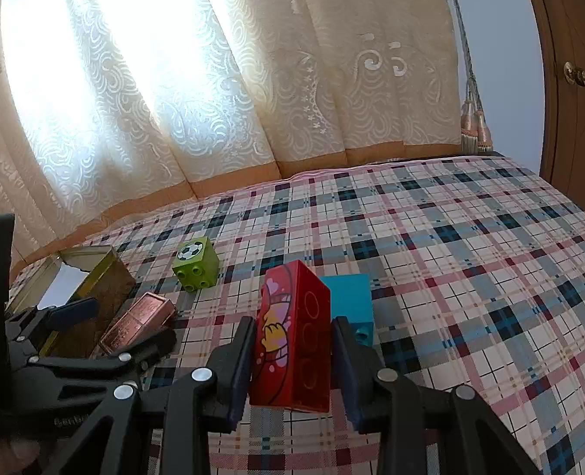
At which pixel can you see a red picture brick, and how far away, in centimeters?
(295, 343), 9.3 centimeters

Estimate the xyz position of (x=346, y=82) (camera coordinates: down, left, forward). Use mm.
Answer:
(-212, -72, 314)

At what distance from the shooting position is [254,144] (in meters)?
0.365

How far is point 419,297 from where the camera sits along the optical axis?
0.173 meters

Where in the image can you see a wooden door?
(583, 87)

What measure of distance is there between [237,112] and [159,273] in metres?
0.232

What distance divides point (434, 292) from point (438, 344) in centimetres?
4.5

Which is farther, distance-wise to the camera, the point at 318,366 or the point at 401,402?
the point at 318,366

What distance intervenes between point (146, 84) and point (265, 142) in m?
0.202

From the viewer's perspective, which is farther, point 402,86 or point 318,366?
point 402,86

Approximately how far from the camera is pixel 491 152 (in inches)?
14.20

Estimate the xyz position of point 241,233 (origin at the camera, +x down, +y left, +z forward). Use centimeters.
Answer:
(-0.4, 5.8, 29.8)

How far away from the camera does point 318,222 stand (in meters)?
0.280

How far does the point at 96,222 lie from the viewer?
1.389 ft

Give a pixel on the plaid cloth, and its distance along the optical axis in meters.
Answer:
(484, 282), 0.165 meters

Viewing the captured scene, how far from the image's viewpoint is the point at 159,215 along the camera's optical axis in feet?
1.329

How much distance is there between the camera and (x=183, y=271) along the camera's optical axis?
0.220 meters

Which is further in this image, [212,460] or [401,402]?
[212,460]

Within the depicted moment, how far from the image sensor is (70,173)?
35.4cm

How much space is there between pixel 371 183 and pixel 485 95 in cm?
32.9
